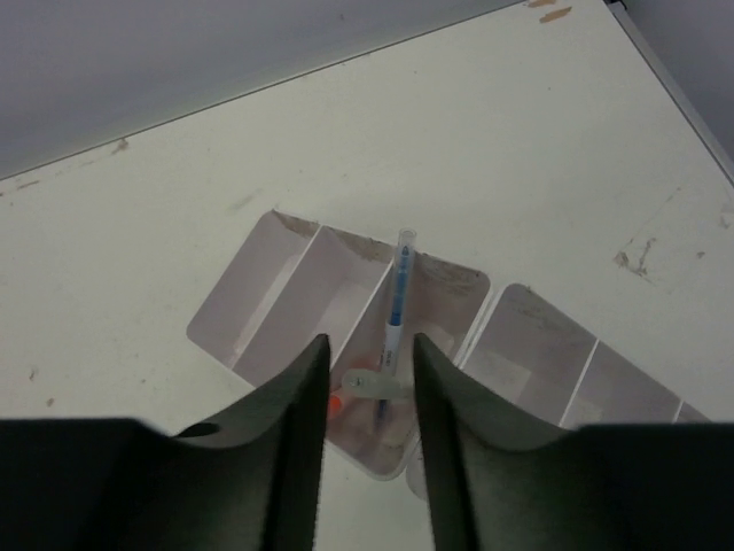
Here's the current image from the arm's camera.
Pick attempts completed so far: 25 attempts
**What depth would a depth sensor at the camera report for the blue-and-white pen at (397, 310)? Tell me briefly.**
Roughly 0.227 m from the viewpoint.

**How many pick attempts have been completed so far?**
So far, 25 attempts have been completed.

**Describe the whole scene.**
A dark two-fingered gripper is above a pale, scuffed surface with divided trays on it. A blue-and-white pen leans in one compartment, along with something that has an orange-red end. The other compartments in view look empty.

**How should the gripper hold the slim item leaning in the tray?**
Gently, around its middle.

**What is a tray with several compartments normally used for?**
It is used to keep small items sorted and separate.

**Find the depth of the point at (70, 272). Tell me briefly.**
Roughly 0.359 m.

